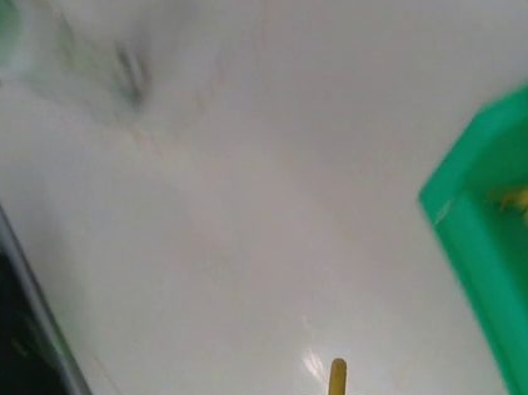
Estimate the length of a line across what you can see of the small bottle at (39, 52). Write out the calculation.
True size ≈ 4.3 cm
Edges: (23, 81), (60, 17)
Apparent size = √((60 − 23)² + (81 − 17)²) = 74 px
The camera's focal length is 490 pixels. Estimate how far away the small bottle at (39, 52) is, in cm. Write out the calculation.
Depth = focal length × true size / apparent size = 490 × 4.3 / 74 = 28.5 cm
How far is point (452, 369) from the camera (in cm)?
23.5
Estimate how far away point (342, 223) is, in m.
0.268
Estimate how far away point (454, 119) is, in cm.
24.6
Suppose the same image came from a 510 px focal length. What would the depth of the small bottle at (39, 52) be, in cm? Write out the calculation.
Depth = focal length × true size / apparent size = 510 × 4.3 / 74 = 29.6 cm
